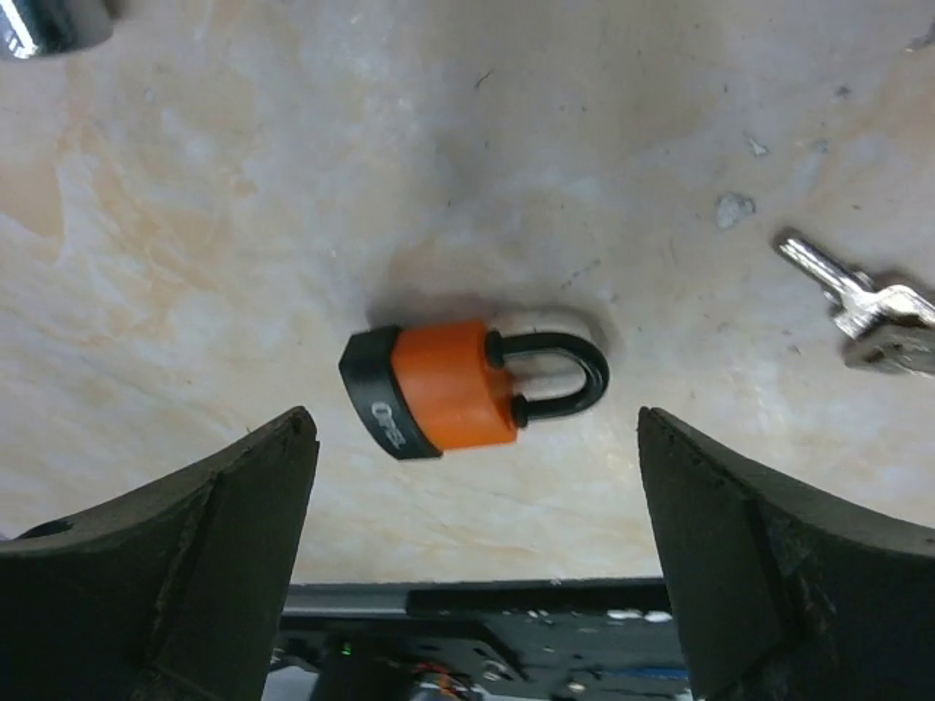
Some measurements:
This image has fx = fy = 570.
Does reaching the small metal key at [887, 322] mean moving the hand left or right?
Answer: Right.
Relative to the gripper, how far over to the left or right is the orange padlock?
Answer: Left by 1.3 centimetres.
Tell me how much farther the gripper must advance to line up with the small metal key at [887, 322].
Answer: Around 0.9 centimetres.
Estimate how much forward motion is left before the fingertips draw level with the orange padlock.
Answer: Around 1.1 centimetres.
